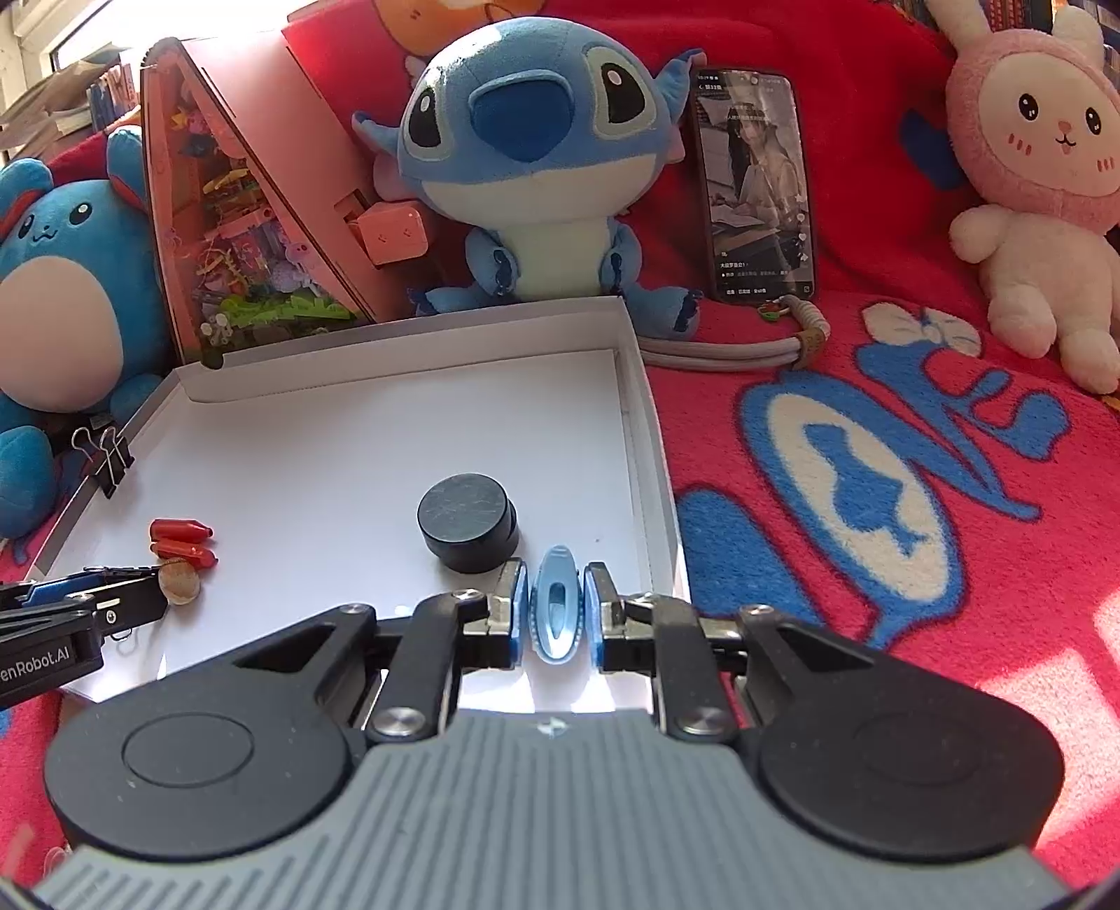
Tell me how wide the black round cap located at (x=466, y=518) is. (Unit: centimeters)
I'd say 3.3 centimeters.
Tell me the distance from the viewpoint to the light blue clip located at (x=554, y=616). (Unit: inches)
That's 6.1 inches.
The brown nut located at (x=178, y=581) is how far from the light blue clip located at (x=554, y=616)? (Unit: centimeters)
Just about 16.3 centimeters.
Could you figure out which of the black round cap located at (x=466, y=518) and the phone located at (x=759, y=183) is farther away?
The phone is more distant.
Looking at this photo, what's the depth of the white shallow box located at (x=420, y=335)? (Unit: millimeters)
Maybe 273 millimeters.
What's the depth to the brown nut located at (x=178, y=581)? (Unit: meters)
About 0.176 meters from the camera.
